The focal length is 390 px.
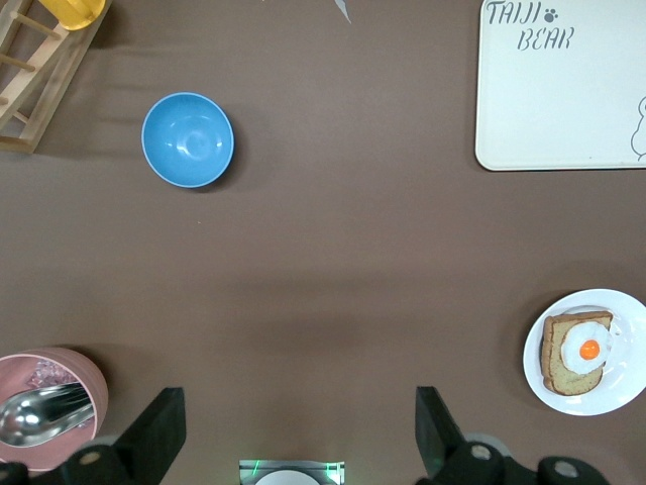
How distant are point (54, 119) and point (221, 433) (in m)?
0.592

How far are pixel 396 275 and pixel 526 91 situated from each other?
0.346 meters

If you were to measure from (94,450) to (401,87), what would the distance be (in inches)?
23.60

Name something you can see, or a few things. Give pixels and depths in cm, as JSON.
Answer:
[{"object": "spoon", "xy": [39, 413], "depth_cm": 61.6}]

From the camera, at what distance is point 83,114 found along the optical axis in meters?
0.605

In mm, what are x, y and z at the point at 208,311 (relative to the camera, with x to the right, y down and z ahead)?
(-198, 109, 658)

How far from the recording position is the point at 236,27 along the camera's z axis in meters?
0.581

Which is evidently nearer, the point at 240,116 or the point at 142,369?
the point at 240,116

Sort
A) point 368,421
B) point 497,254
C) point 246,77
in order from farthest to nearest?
point 368,421 → point 497,254 → point 246,77

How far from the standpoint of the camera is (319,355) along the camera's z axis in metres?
0.669

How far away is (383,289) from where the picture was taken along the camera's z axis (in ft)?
2.127

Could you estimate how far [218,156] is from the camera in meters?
0.597

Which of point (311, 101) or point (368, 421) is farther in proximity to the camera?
point (368, 421)

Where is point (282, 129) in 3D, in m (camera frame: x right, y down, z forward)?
(-0.069, -0.182, 0.606)

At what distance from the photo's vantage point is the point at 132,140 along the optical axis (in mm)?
611

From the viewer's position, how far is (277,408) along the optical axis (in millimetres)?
687

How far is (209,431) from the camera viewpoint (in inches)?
27.43

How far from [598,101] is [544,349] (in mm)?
395
